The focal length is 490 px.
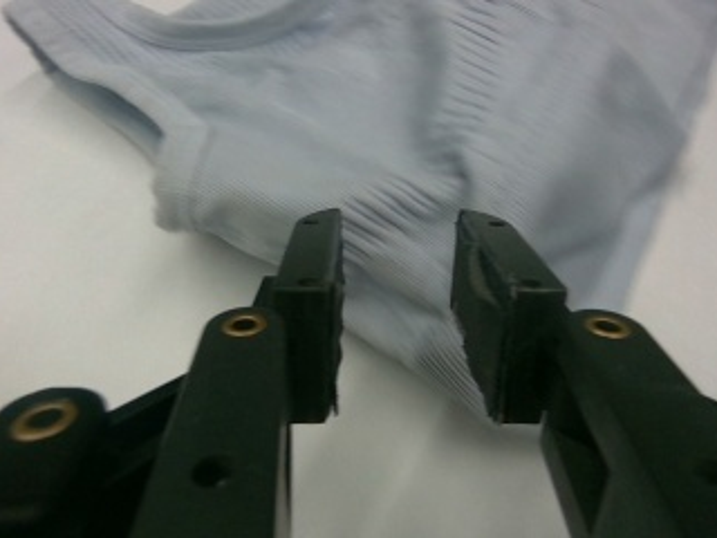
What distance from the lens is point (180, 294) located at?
182 millimetres

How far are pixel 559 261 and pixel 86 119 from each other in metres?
0.235

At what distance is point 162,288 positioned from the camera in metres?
0.185

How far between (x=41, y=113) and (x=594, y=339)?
28.7 centimetres

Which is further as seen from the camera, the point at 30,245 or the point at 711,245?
the point at 30,245

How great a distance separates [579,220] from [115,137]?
21.2 centimetres

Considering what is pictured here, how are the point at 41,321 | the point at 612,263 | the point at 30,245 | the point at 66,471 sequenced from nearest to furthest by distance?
the point at 66,471 < the point at 612,263 < the point at 41,321 < the point at 30,245

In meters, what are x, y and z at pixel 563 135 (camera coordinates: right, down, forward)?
(0.069, -0.045, 0.162)

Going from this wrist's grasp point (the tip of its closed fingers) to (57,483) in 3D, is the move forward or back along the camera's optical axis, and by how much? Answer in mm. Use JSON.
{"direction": "back", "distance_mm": 62}

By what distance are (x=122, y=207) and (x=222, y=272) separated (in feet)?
0.205

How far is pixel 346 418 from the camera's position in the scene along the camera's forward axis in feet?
0.492

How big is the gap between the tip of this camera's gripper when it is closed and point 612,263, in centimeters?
9.0

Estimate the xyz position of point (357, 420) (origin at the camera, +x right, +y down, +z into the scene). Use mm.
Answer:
(0, 46, 149)

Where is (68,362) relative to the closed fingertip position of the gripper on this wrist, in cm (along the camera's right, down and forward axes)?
(-11.3, 3.1, 6.0)

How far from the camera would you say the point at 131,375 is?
0.166m

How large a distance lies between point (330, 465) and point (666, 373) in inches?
4.05

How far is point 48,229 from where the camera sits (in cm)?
20.7

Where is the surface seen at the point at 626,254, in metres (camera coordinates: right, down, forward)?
(0.092, -0.005, 0.165)

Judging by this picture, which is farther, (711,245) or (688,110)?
(688,110)

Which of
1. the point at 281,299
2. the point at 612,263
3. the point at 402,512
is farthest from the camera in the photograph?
the point at 612,263

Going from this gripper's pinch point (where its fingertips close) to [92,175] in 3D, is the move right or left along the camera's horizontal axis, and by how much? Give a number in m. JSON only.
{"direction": "left", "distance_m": 0.133}

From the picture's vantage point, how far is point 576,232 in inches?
6.29

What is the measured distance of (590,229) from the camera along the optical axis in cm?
16.2

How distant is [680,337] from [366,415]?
0.103 metres

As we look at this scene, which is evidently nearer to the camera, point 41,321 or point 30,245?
point 41,321

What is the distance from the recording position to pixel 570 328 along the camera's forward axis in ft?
0.243

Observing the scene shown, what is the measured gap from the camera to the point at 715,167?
0.616 ft
